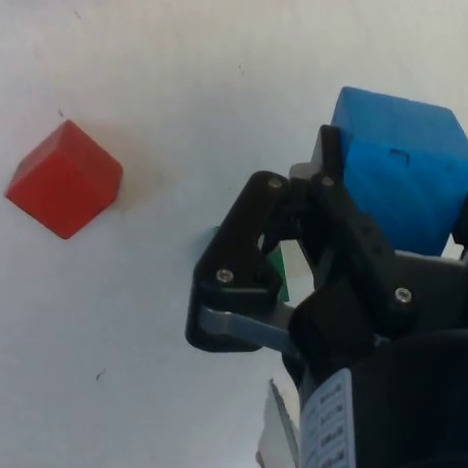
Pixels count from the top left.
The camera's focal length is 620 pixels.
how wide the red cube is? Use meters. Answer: 0.064 meters
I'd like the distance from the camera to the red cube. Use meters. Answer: 0.396 meters
